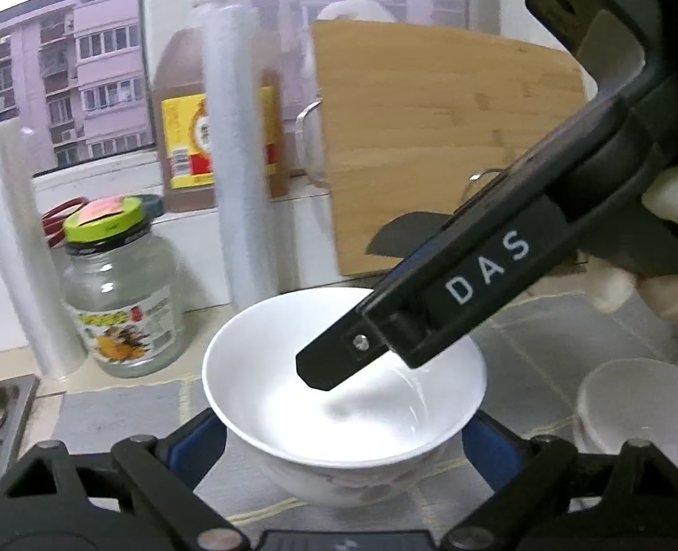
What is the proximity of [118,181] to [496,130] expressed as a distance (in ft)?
1.485

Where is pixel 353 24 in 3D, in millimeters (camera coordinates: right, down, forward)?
(13, -255, 383)

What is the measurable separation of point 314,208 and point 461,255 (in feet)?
1.262

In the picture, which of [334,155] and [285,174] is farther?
[285,174]

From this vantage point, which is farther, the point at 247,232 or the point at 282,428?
the point at 247,232

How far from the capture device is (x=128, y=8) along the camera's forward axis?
0.436 m

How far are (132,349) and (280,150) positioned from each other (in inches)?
9.89

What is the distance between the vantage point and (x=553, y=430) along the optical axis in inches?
10.24

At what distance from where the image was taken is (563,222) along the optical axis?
78 mm

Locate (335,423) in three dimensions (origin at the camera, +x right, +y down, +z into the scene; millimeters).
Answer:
(-2, 61, 170)

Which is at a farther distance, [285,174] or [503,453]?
[285,174]

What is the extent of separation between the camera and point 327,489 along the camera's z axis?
11.9 centimetres

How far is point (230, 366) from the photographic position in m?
0.158

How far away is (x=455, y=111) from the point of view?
41.2 centimetres

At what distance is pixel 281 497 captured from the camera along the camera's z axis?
230 mm

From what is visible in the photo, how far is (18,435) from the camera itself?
0.273m

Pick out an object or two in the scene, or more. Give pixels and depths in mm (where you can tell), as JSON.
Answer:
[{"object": "glass jar", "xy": [121, 306]}, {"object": "grey mat", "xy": [121, 415], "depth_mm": 303}, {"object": "brown bottle", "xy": [190, 116], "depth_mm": 395}, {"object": "upturned white bowl", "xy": [650, 415]}, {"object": "wooden board", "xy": [443, 145], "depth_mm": 410}]

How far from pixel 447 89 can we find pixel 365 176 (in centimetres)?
13.6
